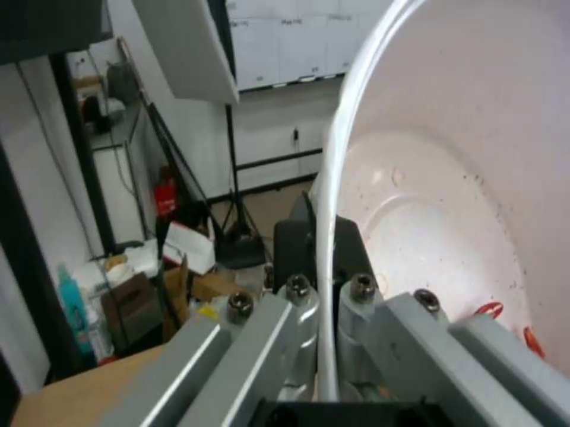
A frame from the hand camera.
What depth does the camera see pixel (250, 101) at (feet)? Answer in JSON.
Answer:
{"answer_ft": 9}
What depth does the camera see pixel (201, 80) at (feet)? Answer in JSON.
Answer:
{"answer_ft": 5}
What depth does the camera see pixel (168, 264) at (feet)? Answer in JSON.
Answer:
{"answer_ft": 5}
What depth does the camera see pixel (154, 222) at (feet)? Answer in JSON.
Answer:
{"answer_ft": 7}
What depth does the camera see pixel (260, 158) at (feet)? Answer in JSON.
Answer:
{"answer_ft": 10}
